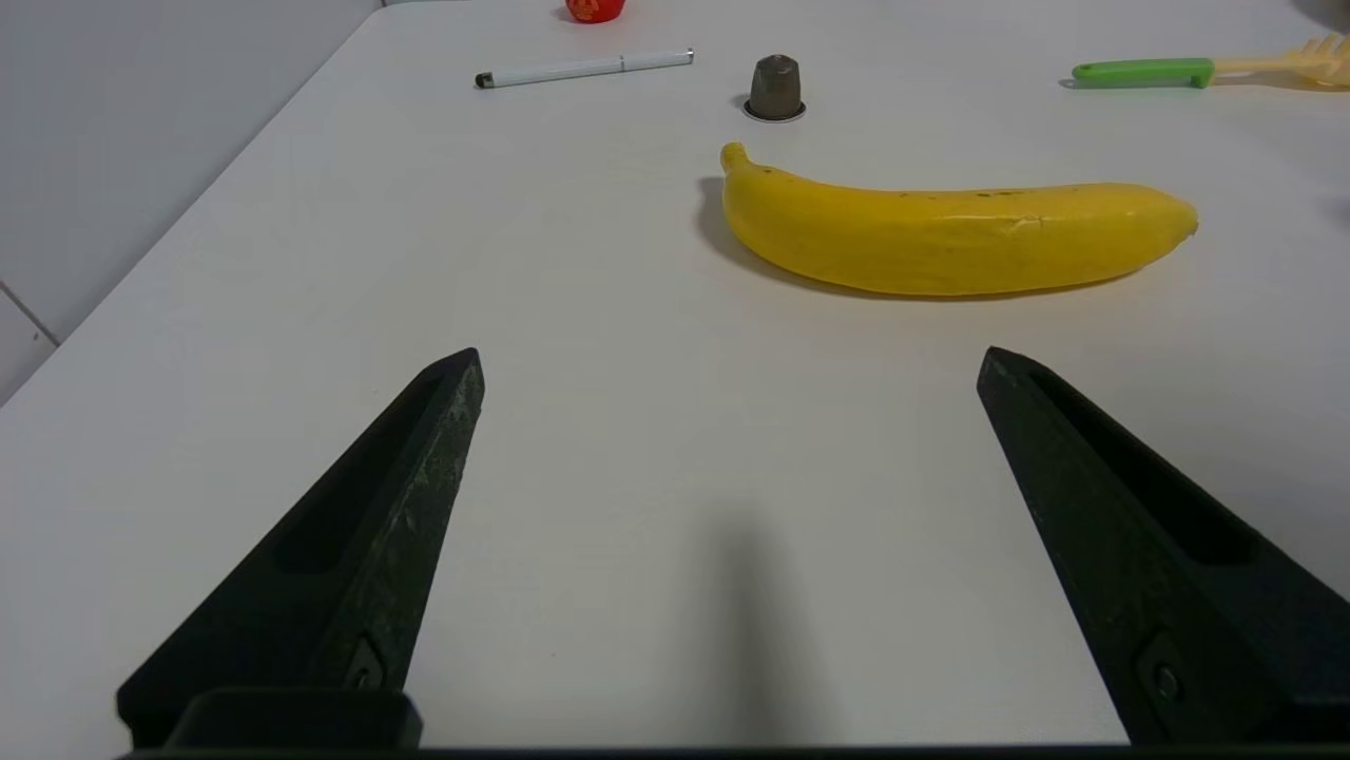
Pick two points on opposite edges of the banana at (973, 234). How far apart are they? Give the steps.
Physical span ≈ 17.2 cm
Endpoints: (723, 208), (1164, 255)
Span in the image = √((1164 - 723)² + (255 - 208)²) = 443 px
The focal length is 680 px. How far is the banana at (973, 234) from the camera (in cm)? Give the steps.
Distance from the camera = focal length · physical span / span in the image = 680 · 17.2 / 443 = 26.4 cm
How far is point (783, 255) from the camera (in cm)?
27.0
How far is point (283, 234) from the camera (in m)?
0.319
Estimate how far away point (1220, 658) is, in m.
0.068
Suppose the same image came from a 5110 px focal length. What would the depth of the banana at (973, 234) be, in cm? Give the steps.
Distance from the camera = focal length · physical span / span in the image = 5110 · 17.2 / 443 = 198.4 cm
